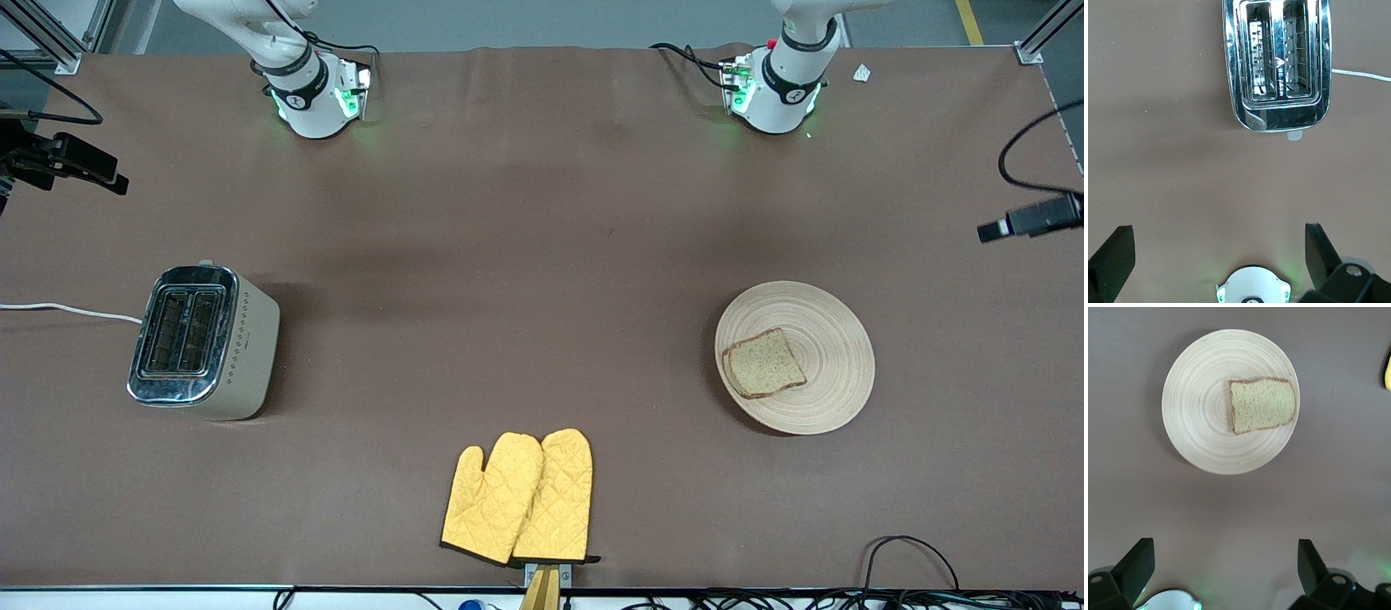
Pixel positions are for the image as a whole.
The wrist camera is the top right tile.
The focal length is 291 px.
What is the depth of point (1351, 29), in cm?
58.1
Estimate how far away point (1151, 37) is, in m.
0.592
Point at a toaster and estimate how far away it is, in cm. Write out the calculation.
Location: (1277, 43)
Opposite edges: (1225, 48), (1331, 45)
Size in pixels = sqrt((1331 - 1225)**2 + (48 - 45)**2) = 106 px
True size ~ 15.3 cm
Depth = focal length * true size / size in pixels = 291 * 15.3 / 106 = 42.0 cm
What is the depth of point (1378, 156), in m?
0.648
